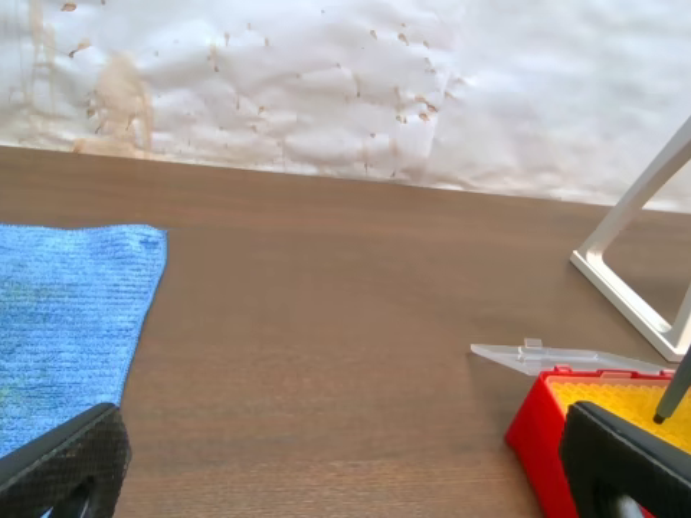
Q: Less than 20 cm between the lens and the spot at pixel <53, 279>? (yes/no)
A: no
Q: How far is the spot at pixel <403, 206> from where the picture was taken? Reply in plain English.
A: It's roughly 59.2 cm from the lens.
Q: Which is farther away in this picture, the spot at pixel <495, 469> or the spot at pixel <598, 307>? Reply in plain English.
A: I'd go with the spot at pixel <598, 307>.
Q: Estimate the camera's range to the spot at pixel <380, 453>. Reply in plain English.
A: Maybe 28.7 cm.
Q: How far does the spot at pixel <265, 392> lie from the point of view of this shot? Reply in plain English.
A: About 30.9 cm.
